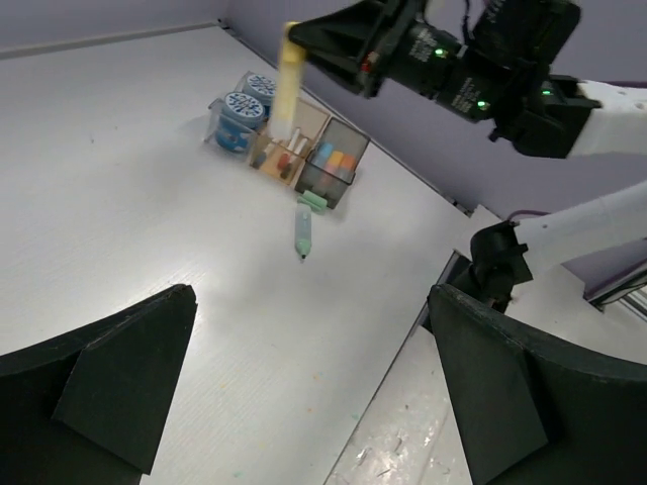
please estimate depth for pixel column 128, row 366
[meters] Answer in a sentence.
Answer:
The camera sees pixel column 128, row 366 at a depth of 0.102 m.
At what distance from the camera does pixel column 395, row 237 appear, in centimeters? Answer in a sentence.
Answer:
The z-distance from the camera to pixel column 395, row 237 is 67.1 cm.
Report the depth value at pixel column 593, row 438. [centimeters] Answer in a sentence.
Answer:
Relative to the camera, pixel column 593, row 438 sits at a depth of 6.0 cm.
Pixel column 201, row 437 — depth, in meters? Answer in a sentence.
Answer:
The estimated depth of pixel column 201, row 437 from the camera is 0.374 m.
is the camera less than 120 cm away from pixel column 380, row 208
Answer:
Yes.
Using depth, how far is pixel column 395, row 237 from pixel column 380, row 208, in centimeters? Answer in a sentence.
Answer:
The segment joining pixel column 395, row 237 and pixel column 380, row 208 has a length of 6.6 cm.
